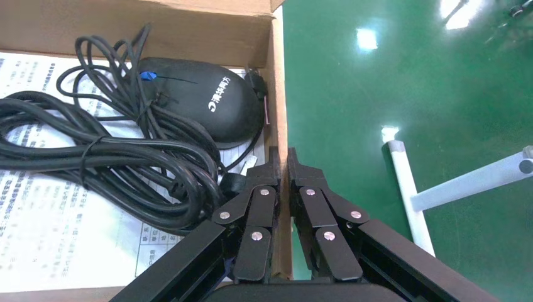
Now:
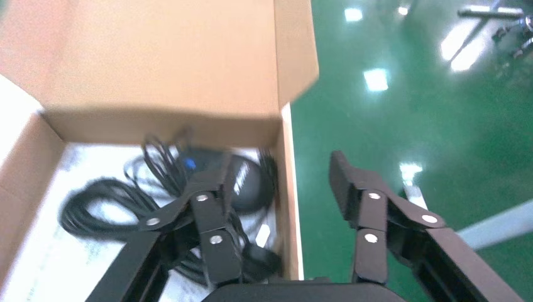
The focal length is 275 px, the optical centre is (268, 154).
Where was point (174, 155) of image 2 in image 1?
[128, 66]
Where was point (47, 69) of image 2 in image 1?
out of view
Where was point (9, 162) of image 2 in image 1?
out of view
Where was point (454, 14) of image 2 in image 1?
out of view
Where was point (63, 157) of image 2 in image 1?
out of view
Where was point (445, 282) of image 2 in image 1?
on the gripper
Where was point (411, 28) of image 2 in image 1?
out of view
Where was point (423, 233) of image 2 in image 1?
on the gripper
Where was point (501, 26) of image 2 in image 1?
out of view
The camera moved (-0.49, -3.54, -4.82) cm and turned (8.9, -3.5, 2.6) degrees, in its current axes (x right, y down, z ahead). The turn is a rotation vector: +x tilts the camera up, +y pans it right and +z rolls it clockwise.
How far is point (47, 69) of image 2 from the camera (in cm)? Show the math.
In image 1: out of view, so can't triangulate
Estimated depth ~ 27.0 cm
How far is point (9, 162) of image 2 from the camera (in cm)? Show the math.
In image 1: out of view, so can't triangulate
Estimated depth ~ 22.7 cm
